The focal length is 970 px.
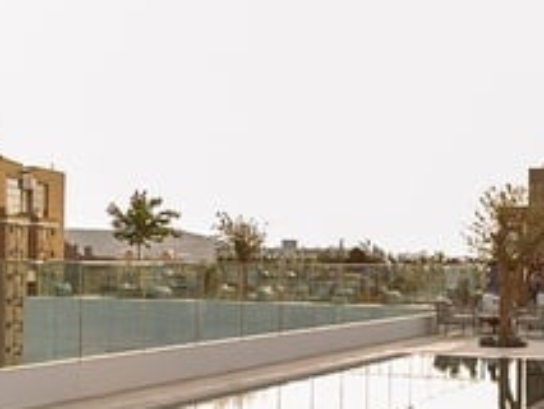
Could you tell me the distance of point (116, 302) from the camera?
11735 millimetres

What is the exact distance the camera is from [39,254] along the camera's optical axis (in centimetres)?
1130

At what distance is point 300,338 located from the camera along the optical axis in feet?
49.4

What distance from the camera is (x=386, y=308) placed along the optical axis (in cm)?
1841

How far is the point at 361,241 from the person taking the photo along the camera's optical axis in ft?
126

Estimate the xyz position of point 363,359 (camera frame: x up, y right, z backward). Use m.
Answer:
(-2.37, 1.43, -14.72)

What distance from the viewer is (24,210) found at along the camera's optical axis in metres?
66.5

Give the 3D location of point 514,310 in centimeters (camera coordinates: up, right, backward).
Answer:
(-198, 455, -1769)

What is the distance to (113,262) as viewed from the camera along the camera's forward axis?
11825 mm

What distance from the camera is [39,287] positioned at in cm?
1073

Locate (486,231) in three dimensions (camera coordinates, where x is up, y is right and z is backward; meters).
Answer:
(-0.48, 3.86, -17.06)

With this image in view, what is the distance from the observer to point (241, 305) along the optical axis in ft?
46.2
